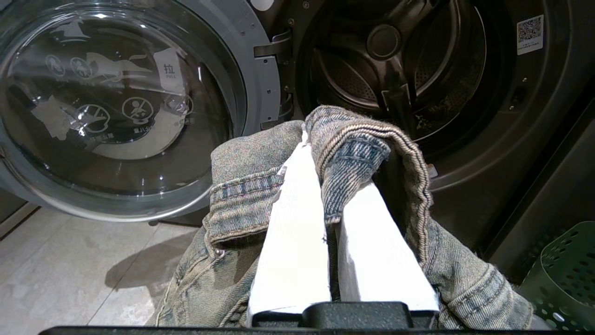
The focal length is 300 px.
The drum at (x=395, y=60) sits 1086 millimetres from the camera.
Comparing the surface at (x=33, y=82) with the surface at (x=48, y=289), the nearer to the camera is the surface at (x=33, y=82).
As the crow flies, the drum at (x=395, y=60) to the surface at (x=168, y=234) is 1016 millimetres.
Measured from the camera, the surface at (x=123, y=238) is 1056 millimetres away.
